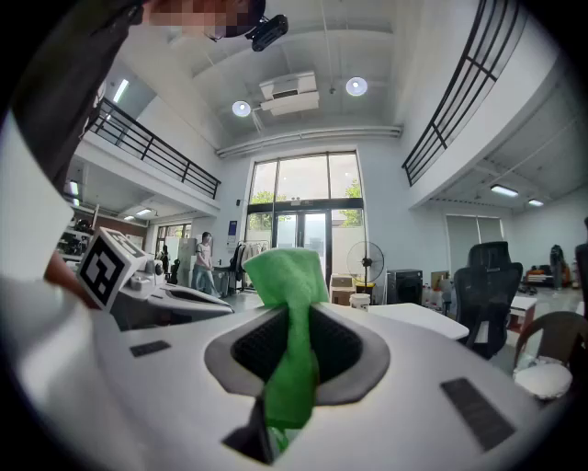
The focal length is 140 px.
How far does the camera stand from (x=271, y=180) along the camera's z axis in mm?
4415

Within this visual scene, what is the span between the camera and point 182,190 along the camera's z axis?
115.91 inches

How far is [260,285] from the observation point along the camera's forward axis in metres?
0.116

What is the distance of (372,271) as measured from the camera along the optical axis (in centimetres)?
286.9

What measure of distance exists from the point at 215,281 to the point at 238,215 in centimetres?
204.9

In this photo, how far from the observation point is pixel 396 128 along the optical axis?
3028 mm

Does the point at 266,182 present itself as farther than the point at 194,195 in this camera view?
Yes

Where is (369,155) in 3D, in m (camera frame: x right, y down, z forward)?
(2.128, -2.392, 3.586)

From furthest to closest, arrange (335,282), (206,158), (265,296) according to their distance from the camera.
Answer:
1. (206,158)
2. (335,282)
3. (265,296)

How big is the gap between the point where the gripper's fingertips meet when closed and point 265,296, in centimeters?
2.4

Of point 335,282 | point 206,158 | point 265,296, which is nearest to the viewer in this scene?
point 265,296

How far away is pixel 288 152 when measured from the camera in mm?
4223

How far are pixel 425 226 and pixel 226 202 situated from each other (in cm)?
598.5

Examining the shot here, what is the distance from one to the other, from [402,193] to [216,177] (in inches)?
237.09

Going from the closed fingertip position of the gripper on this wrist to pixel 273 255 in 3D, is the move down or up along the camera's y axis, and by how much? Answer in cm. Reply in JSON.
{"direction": "up", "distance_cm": 3.4}

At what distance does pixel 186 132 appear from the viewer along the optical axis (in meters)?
2.969

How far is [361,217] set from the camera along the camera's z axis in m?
3.629

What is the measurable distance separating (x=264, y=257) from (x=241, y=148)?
5559 millimetres

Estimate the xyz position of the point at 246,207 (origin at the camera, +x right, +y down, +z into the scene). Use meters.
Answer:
(-1.699, -0.862, 4.261)

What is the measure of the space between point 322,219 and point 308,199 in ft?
2.464

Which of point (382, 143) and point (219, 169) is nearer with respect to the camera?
point (382, 143)

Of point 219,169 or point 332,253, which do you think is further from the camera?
point 219,169

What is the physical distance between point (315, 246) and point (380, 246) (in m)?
1.676

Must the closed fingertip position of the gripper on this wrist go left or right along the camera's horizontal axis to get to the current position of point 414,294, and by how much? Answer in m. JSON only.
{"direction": "right", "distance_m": 2.243}

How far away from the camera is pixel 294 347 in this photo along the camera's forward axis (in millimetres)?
94

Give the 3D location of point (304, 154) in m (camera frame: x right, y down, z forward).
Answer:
(0.176, -2.703, 4.290)

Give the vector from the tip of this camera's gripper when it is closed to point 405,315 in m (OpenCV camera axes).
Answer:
(0.671, 0.458, 0.556)
